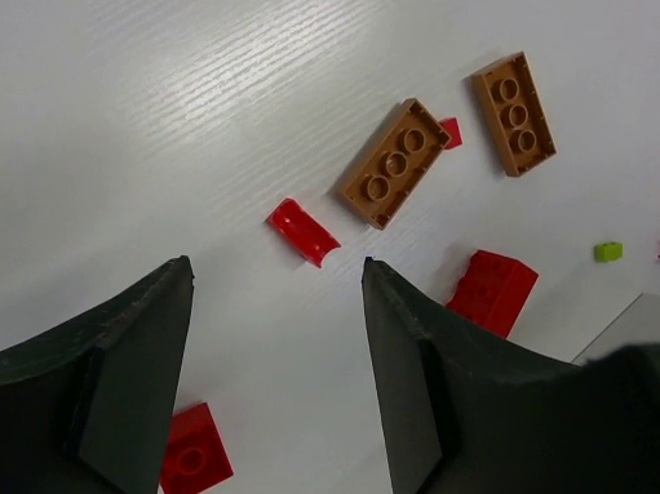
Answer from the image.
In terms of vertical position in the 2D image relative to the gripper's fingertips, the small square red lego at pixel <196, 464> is further down.
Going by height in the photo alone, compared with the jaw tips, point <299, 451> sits lower.
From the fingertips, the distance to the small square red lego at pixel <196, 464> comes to 14 centimeters.
